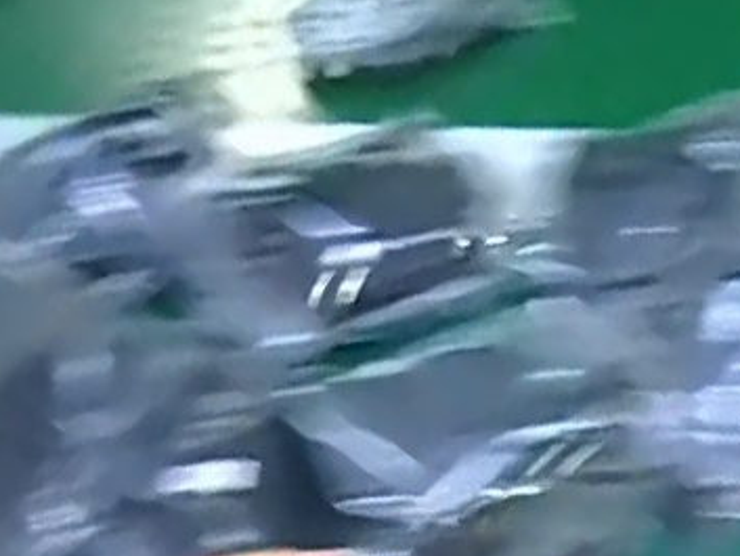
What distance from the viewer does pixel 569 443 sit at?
346 millimetres

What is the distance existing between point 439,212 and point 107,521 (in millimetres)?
157

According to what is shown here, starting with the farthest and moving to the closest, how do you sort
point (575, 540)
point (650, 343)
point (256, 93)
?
point (256, 93)
point (650, 343)
point (575, 540)

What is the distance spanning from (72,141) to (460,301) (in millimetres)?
154

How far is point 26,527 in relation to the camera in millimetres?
350

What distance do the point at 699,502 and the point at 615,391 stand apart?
41 mm

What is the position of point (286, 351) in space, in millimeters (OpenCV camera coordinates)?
(-26, 24, 391)

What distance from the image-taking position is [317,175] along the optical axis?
17.03 inches

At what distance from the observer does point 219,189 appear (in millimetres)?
424

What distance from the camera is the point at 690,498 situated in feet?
1.140

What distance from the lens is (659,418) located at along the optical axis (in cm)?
35.0

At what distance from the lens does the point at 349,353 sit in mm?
396

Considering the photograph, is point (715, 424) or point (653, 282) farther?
point (653, 282)

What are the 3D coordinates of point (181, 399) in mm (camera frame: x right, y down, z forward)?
(-56, 37, 371)

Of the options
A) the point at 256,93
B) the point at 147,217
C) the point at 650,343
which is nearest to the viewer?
the point at 650,343

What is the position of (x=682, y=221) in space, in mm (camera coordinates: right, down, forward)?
(108, -20, 408)

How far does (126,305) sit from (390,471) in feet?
0.375

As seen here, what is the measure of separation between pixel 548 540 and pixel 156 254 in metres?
0.167

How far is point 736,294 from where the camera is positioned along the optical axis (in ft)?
1.239

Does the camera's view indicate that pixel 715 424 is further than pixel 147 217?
No

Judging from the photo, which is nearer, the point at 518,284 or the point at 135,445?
the point at 135,445

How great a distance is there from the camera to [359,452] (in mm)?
372

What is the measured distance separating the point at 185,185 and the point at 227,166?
2.0 cm
